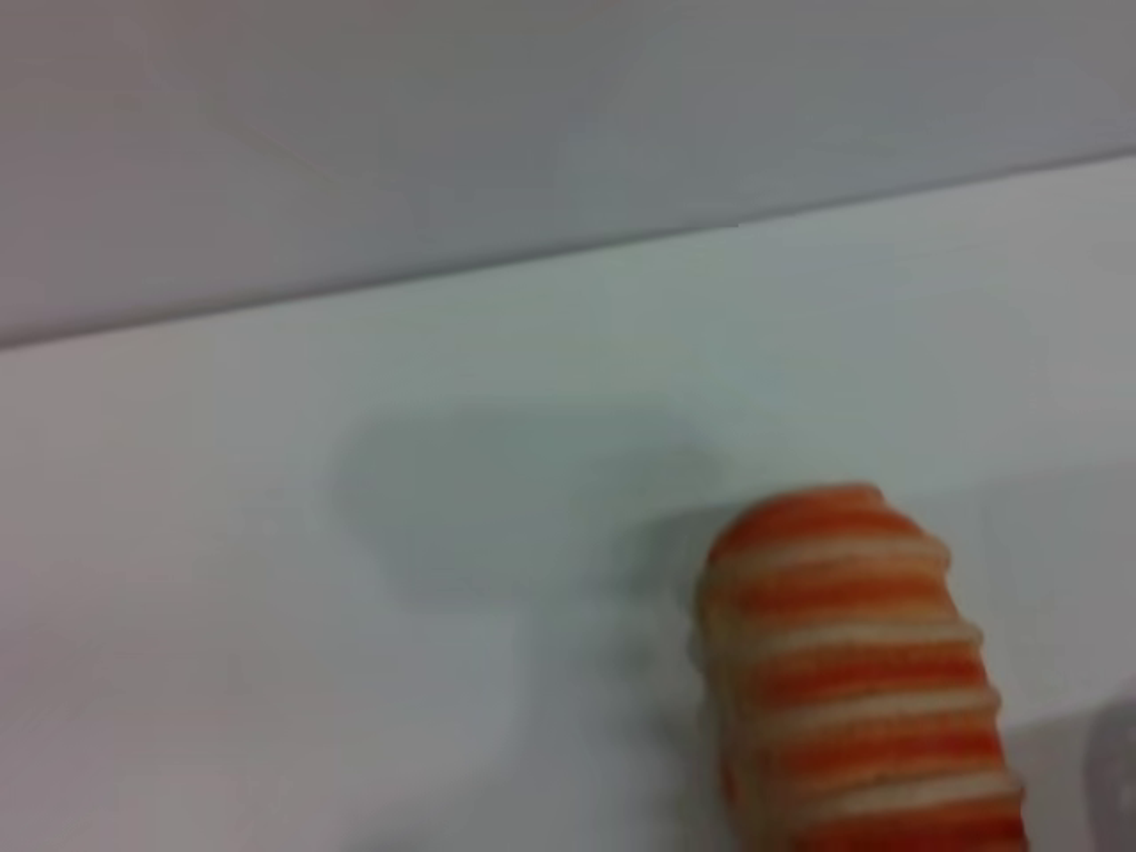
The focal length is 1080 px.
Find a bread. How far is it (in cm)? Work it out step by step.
Position in the image: (854, 700)
Edges: (712, 702), (980, 658)
Apparent span = √((980 − 712)² + (702 − 658)²) = 272 px
Actual span ≈ 5.9 cm
Distance = focal length × actual span ÷ apparent span = 1080 × 5.9 ÷ 272 = 23.4 cm
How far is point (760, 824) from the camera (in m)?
0.229
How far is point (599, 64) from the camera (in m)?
0.251
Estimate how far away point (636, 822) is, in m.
0.253
